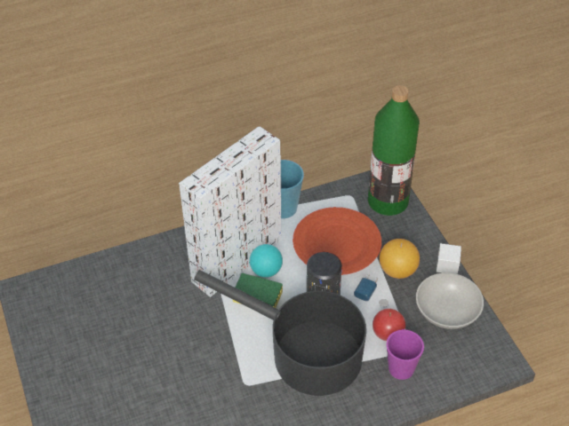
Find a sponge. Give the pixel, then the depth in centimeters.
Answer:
(260,288), 190.1 centimeters

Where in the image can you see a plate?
(339, 237)

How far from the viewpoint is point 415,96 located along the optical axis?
145.15 inches

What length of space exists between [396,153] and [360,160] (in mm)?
1542

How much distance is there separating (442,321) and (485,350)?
0.322ft

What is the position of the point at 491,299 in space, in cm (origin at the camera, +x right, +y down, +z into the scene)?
(64.7, 27.1, 305.8)

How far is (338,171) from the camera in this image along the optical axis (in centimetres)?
342.8

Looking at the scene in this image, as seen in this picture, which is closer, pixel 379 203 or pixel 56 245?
pixel 379 203

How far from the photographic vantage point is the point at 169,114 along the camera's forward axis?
142.86 inches

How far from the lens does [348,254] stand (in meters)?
1.988

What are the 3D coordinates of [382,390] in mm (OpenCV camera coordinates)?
(179, 325, 1782)

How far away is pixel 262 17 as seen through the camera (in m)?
4.011

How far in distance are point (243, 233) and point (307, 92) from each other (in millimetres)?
1892

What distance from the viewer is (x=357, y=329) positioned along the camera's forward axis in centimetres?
181.9

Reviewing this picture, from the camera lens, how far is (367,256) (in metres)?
1.973

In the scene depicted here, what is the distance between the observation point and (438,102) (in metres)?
3.663

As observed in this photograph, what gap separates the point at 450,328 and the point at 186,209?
21.47 inches

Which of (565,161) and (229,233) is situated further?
(565,161)

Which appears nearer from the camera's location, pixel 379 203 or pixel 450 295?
pixel 450 295
